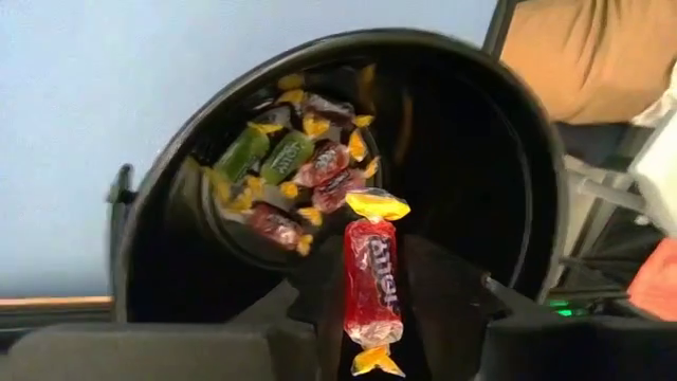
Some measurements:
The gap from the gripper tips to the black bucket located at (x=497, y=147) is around 0.074 metres.
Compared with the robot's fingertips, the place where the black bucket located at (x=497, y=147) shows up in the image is higher.
